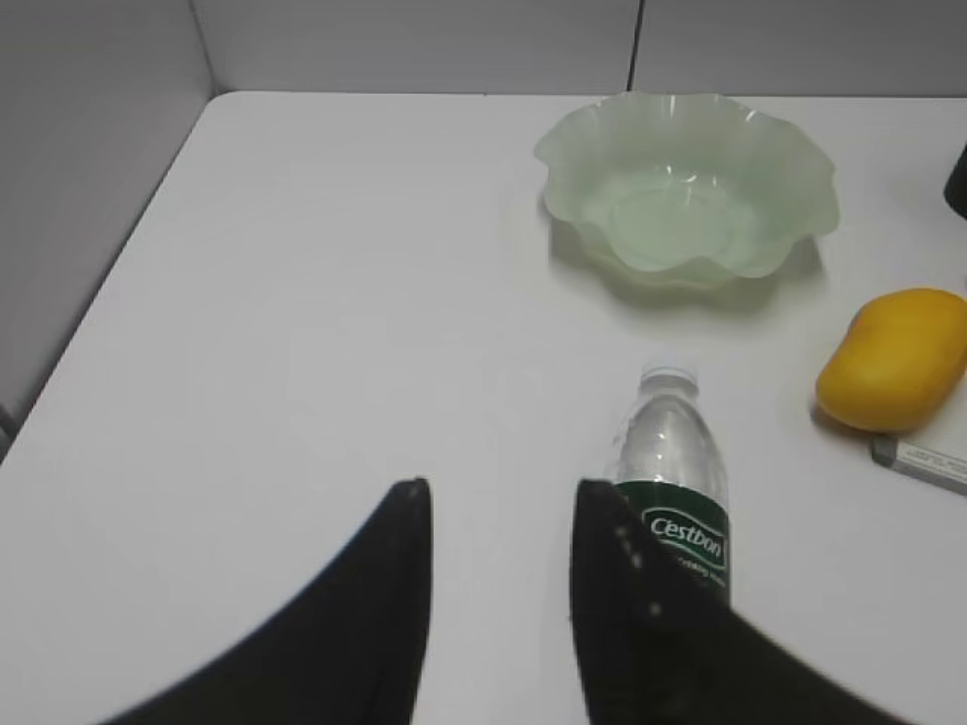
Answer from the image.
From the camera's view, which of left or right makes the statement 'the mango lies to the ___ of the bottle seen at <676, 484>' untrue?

left

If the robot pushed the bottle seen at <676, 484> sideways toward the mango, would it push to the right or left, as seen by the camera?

right

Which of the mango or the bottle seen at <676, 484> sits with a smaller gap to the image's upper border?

the mango

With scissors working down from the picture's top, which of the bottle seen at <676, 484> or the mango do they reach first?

the mango

